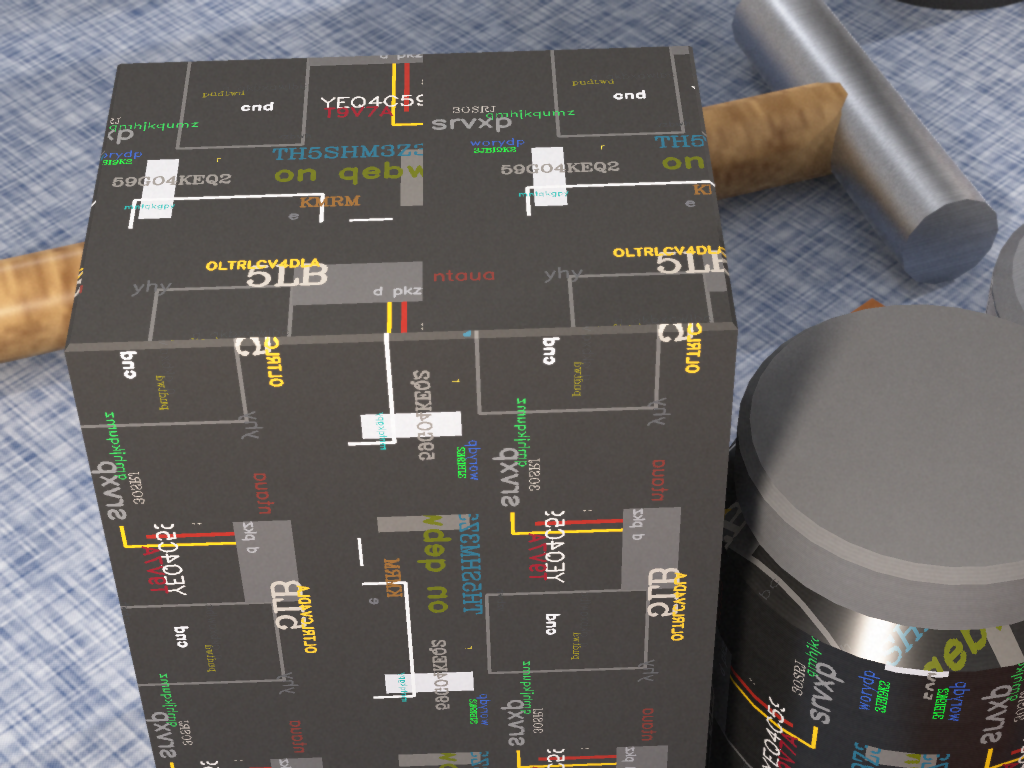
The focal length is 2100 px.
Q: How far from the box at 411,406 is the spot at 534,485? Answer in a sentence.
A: The box at 411,406 lies at a distance from the spot at 534,485 of about 25 millimeters.
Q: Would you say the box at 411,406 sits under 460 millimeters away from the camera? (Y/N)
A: Y.
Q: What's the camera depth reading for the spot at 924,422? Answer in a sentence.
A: The distance between the lens and the spot at 924,422 is 355 millimeters.
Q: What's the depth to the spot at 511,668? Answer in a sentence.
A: In camera coordinates, the spot at 511,668 has a depth of 345 millimeters.
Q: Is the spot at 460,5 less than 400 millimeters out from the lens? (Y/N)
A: N.
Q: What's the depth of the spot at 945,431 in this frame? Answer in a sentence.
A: Looking through the camera, the spot at 945,431 is about 354 millimeters away.
